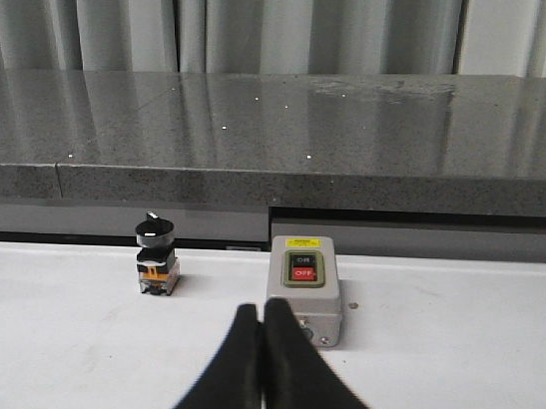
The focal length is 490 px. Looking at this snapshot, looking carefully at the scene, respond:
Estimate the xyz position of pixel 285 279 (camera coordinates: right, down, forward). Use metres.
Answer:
(0.010, 0.060, 0.392)

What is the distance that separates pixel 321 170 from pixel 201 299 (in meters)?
0.174

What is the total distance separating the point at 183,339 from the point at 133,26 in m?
0.845

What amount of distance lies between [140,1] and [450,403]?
3.160 feet

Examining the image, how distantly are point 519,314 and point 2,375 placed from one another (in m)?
0.423

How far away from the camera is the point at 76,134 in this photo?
610mm

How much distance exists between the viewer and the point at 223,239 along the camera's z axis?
0.542 metres

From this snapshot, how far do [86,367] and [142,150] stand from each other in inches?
10.19

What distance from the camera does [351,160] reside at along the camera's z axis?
52.8 cm

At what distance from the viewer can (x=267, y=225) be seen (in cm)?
53.1

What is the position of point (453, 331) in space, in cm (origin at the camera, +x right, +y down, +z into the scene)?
(15.0, 10.6, 41.6)

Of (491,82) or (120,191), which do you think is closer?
(120,191)

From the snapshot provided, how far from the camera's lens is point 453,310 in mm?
442

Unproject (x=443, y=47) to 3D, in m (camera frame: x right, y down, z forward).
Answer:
(0.349, -0.322, 1.027)

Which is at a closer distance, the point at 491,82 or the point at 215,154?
the point at 215,154

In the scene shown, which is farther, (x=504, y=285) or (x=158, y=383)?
(x=504, y=285)

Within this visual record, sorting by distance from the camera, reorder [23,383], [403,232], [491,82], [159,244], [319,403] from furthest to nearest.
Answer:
[491,82], [403,232], [159,244], [23,383], [319,403]

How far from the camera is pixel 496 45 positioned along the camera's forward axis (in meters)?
1.006

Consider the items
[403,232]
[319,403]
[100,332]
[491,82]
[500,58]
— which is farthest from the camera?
[500,58]

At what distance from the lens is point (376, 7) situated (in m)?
1.019

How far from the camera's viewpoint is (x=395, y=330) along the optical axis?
41.7cm

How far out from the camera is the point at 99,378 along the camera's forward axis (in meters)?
0.361

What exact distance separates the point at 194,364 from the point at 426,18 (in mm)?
903
